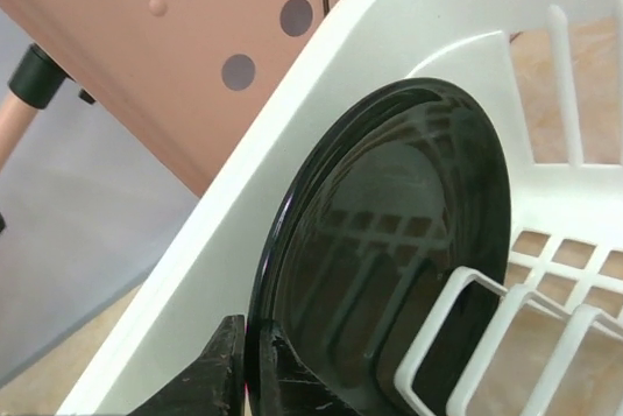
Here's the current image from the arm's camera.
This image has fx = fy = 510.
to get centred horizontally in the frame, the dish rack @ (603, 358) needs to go left.
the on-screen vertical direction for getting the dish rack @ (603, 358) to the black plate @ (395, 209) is up
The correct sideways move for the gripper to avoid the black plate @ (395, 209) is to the left.
